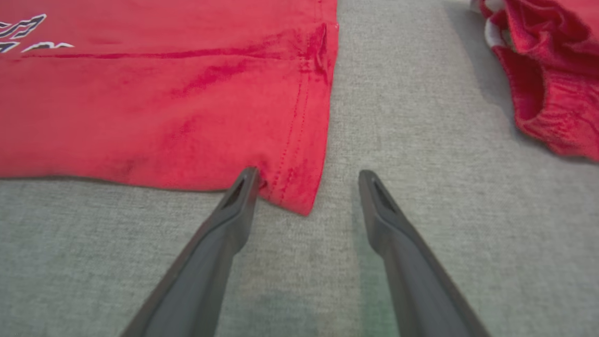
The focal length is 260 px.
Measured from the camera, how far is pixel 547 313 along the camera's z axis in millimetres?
86

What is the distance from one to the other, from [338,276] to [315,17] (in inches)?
6.94

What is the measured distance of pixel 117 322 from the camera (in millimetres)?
91

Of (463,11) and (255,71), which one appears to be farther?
(463,11)

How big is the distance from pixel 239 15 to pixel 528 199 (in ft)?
0.716

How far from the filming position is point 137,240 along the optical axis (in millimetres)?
104

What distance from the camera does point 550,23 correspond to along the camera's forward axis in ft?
0.351

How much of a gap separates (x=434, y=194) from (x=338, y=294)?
6.0 cm

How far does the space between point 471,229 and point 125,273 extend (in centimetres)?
13.7

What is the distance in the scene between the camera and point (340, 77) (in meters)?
0.149

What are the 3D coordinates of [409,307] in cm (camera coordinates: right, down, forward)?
(2.7, 3.4, 6.1)

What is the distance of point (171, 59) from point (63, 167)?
0.261ft

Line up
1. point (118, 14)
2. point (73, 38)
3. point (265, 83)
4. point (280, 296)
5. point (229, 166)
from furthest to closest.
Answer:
point (118, 14) > point (73, 38) > point (265, 83) > point (229, 166) > point (280, 296)

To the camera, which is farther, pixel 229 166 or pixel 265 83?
pixel 265 83

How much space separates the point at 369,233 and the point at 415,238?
1.7 cm

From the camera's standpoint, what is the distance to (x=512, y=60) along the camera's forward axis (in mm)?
149

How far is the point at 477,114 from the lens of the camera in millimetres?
133

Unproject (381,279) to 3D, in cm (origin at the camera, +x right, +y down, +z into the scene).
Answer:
(3.0, 4.1, 9.4)

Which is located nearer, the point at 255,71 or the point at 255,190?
the point at 255,190

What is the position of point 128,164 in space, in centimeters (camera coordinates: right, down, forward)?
(-7.9, -0.2, 12.0)

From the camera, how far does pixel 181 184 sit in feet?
0.383

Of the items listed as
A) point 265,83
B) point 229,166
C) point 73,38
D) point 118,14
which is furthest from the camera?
point 118,14

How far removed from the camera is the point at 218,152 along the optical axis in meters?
0.120
